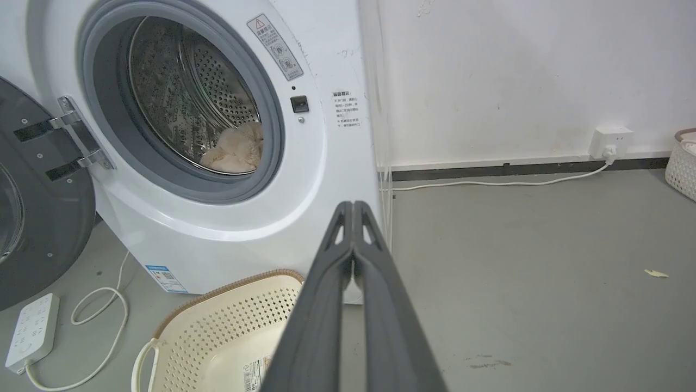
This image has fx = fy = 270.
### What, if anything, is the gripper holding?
Nothing

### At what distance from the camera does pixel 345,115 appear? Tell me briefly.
The distance from the camera to pixel 345,115 is 34.7 cm.

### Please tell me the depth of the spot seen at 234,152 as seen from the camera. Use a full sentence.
The z-distance from the camera to the spot seen at 234,152 is 62.0 cm.

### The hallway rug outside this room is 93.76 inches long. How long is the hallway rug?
93.76 inches

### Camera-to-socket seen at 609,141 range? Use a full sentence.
The z-distance from the camera to the socket seen at 609,141 is 78.5 cm.

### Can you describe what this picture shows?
A gripper points toward an open white front-loading washing machine with a pale fluffy item inside, with a cream basket and a white power strip on the grey floor nearby.

